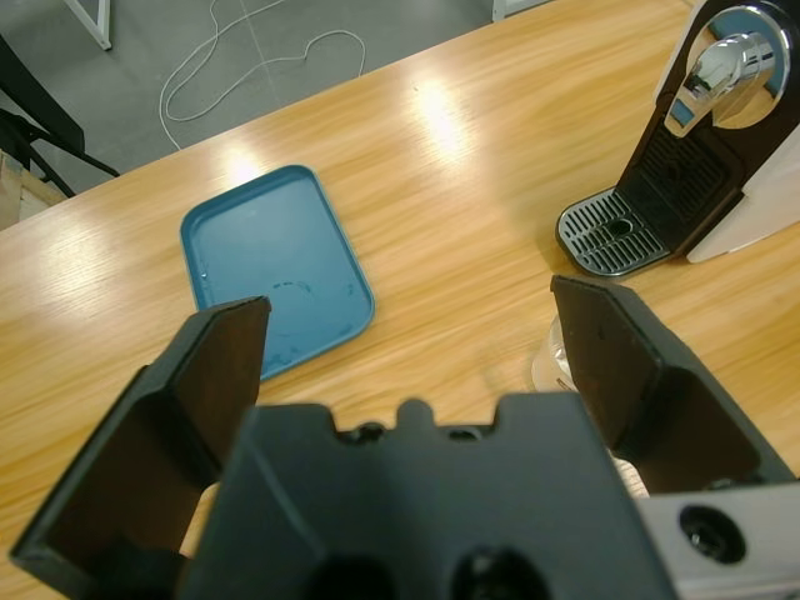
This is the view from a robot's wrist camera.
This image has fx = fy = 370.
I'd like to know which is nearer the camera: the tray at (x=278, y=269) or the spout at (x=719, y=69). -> The spout
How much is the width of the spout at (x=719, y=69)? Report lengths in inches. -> 1.4 in
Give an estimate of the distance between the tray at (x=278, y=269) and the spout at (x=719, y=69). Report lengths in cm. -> 38.2 cm
